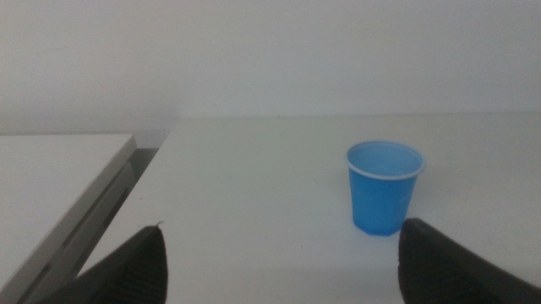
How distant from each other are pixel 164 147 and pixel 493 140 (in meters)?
0.466

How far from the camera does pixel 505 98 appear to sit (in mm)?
612

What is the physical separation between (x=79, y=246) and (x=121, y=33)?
0.327 metres

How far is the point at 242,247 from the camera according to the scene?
0.360 meters

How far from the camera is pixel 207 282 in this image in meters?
0.325

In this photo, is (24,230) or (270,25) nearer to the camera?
(24,230)

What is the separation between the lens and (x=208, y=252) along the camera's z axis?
0.357 m

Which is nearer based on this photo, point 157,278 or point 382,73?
point 157,278

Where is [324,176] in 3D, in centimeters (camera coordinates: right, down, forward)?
(6.1, 2.7, 47.0)

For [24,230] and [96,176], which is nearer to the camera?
[24,230]

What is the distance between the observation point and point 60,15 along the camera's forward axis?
578 millimetres

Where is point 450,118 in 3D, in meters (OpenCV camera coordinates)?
(0.277, -0.056, 0.605)

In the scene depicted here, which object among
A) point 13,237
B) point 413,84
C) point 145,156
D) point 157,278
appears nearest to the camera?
point 157,278

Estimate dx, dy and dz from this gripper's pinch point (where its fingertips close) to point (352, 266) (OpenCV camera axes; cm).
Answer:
(6.4, 7.0, 21.6)

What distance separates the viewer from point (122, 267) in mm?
89

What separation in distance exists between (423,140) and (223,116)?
1.046 ft

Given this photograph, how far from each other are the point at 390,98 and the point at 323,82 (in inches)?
4.46

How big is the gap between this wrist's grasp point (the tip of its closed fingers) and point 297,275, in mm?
222

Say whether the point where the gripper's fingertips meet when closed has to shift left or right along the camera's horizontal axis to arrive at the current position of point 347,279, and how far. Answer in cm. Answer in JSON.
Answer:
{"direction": "right", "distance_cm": 5.7}

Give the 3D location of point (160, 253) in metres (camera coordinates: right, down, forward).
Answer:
(-0.033, 0.029, 0.112)

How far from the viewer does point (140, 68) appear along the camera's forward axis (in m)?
0.616

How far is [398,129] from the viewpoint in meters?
0.578

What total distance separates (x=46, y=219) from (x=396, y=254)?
360mm

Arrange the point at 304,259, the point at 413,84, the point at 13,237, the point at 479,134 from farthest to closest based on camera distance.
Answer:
the point at 413,84
the point at 479,134
the point at 13,237
the point at 304,259

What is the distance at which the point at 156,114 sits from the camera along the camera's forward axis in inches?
25.77

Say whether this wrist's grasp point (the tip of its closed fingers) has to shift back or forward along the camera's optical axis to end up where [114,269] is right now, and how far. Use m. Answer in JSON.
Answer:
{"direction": "back", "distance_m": 0.031}
